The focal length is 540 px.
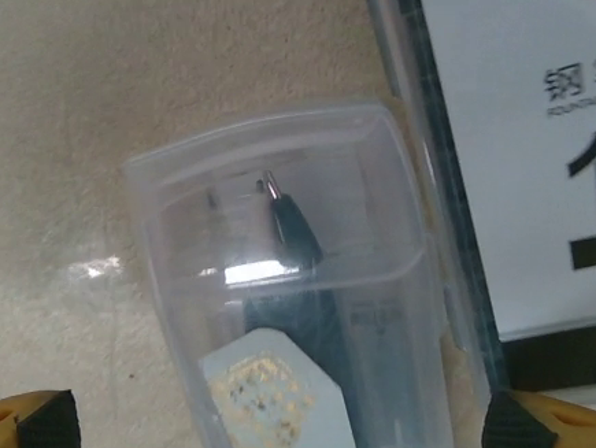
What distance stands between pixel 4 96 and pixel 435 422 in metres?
0.101

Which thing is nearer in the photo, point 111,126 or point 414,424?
point 111,126

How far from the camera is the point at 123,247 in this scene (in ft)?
0.322

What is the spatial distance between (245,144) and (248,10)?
2.0 cm

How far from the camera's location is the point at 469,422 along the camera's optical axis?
112 millimetres

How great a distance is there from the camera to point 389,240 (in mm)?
91

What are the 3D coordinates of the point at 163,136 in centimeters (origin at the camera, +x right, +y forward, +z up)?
(-2.2, 8.6, 1.4)

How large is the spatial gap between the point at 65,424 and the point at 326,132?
0.215ft

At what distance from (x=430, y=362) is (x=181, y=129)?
6.3cm

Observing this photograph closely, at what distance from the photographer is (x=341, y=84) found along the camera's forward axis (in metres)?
0.079

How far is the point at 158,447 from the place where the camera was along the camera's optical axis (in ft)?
0.417

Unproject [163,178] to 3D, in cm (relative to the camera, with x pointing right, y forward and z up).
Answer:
(-2.3, 9.0, 0.8)

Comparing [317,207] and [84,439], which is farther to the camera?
[84,439]

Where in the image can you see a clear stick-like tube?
[307, 362]

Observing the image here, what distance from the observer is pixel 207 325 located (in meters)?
0.105

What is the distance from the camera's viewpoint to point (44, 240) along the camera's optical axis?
9.9 cm

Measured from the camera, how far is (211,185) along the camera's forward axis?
0.294 ft
